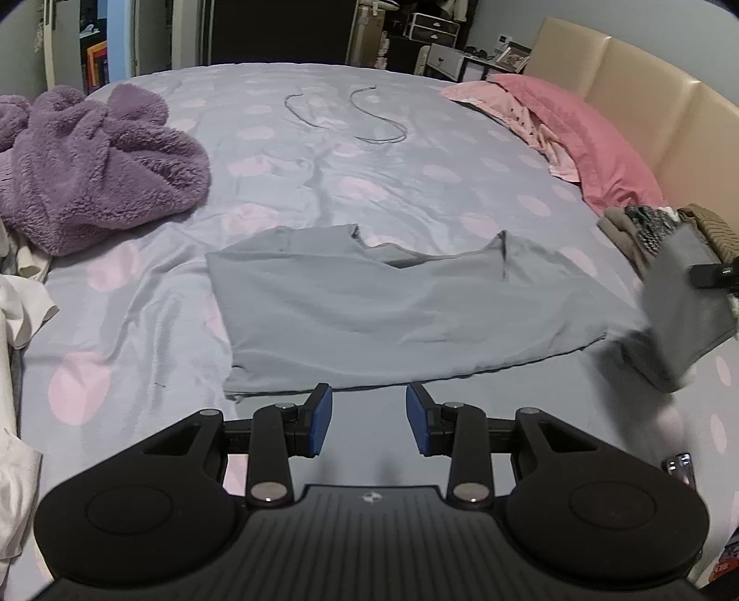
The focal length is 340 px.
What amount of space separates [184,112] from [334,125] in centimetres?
36.2

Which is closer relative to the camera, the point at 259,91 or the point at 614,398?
the point at 614,398

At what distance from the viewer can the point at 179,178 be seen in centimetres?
36.2

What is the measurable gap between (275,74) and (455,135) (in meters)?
0.644

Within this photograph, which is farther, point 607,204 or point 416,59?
point 416,59

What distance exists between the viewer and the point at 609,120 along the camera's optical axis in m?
0.949

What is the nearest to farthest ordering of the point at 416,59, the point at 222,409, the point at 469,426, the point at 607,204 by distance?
1. the point at 469,426
2. the point at 222,409
3. the point at 607,204
4. the point at 416,59

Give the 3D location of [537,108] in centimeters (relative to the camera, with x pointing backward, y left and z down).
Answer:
(-84.3, -51.1, -62.3)

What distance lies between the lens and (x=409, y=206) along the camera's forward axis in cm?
47.7

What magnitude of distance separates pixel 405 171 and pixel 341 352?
0.388 metres

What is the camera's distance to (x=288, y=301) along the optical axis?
314 mm

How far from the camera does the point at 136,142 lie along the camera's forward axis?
34.3 centimetres

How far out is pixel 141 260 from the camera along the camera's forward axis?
310 mm

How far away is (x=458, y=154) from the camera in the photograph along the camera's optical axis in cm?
66.6

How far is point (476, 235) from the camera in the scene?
0.464m

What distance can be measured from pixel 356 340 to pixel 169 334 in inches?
6.59

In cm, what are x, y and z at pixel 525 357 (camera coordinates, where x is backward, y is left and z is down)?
(-32.8, -15.7, 4.7)

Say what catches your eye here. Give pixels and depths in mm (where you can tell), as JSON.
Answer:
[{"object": "thin cord", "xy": [376, 116]}, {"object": "padded beige headboard", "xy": [647, 92]}, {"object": "grey shirt", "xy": [369, 314], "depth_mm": 324}, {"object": "wide bed", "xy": [392, 184], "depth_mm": 511}, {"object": "pink pillow", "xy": [577, 134], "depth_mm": 726}]
